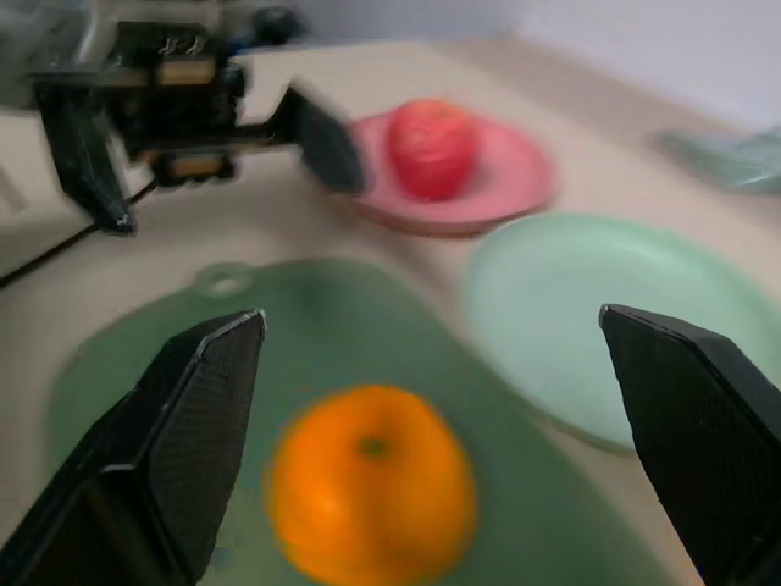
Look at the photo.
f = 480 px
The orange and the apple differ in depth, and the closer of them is the orange.
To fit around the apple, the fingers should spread 3.0in.
